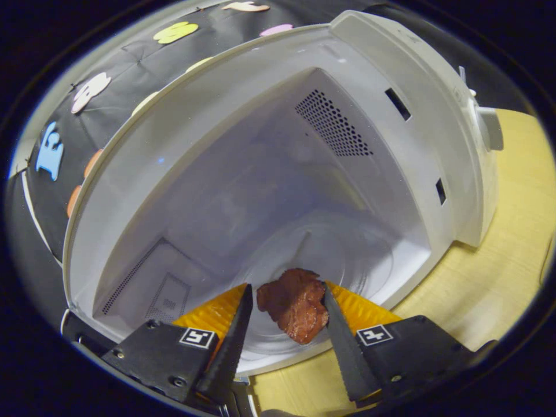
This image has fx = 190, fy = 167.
The estimated distance from the surface at 314,136 to the surface at 324,305 is 15.6 centimeters.
Comparing the surface at 199,144 and the surface at 361,240, the more distant object is the surface at 361,240.
The camera sees the surface at 251,184 at a depth of 34.1 centimeters.
